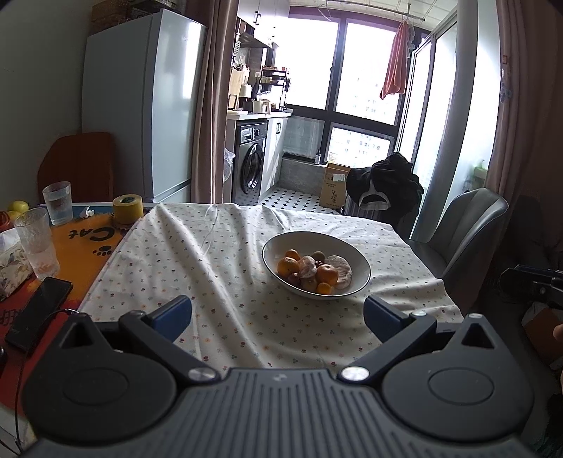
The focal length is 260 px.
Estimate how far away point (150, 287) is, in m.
0.404
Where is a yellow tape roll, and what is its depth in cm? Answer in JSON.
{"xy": [127, 207], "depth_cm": 56.8}
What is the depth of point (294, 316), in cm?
40.5
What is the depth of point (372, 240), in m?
0.665
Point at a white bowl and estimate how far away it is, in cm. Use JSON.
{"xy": [308, 242], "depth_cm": 56.5}
